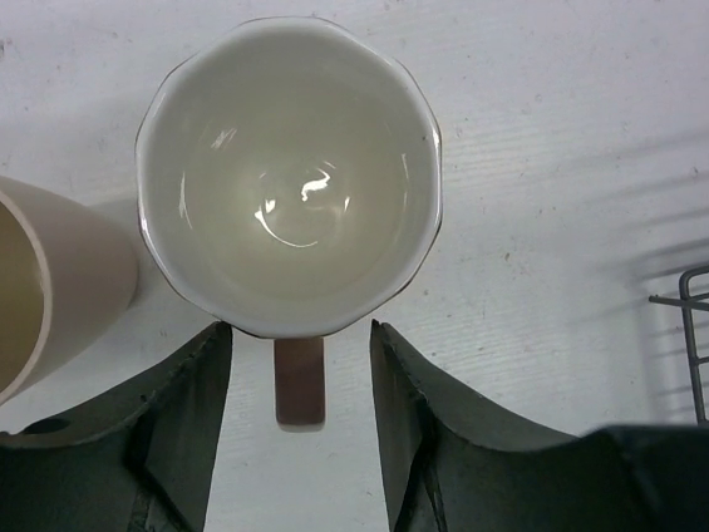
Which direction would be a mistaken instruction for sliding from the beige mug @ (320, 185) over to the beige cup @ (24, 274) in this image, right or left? right
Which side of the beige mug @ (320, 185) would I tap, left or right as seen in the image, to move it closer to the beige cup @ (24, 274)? right
